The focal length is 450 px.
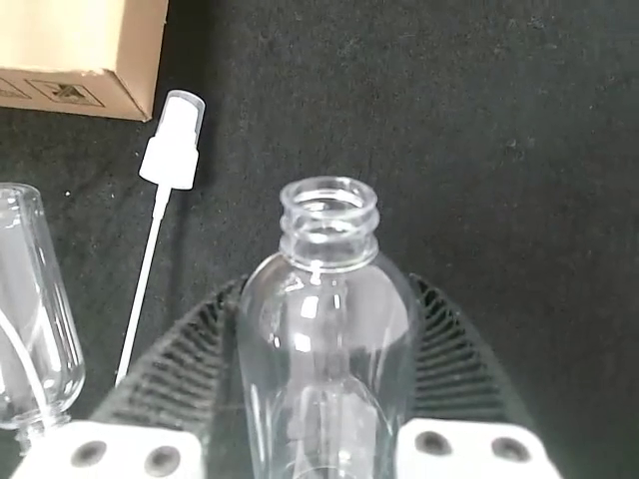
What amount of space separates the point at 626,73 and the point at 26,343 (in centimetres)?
31.8

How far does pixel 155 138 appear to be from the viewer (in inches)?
8.11

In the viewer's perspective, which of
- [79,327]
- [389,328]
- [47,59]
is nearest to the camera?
[389,328]

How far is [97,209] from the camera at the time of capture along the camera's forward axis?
21.5cm

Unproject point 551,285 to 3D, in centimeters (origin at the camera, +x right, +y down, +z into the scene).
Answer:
(11.5, 2.4, 22.0)

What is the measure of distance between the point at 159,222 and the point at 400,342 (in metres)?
0.142

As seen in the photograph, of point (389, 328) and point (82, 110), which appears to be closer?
point (389, 328)

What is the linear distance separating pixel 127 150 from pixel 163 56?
5.0 centimetres

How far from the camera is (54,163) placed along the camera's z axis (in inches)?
8.52

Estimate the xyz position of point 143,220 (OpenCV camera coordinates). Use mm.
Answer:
(-81, -7, 215)

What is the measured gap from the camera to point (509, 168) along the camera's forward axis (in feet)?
0.740

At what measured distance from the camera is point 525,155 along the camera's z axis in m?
0.227

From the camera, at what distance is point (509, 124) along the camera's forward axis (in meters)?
0.228

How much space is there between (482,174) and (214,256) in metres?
0.137

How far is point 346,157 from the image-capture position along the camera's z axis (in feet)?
0.731

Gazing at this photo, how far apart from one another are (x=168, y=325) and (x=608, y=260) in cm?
21.4

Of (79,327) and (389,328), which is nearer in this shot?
(389,328)

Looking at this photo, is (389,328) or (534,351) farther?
(534,351)

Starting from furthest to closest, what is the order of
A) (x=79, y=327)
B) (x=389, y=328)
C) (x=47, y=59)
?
(x=79, y=327) → (x=47, y=59) → (x=389, y=328)

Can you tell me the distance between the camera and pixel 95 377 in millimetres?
206

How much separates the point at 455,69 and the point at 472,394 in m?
0.186

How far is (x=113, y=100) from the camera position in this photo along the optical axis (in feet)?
0.638

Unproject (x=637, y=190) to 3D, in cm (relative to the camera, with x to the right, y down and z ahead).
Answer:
(16.2, -2.3, 22.7)
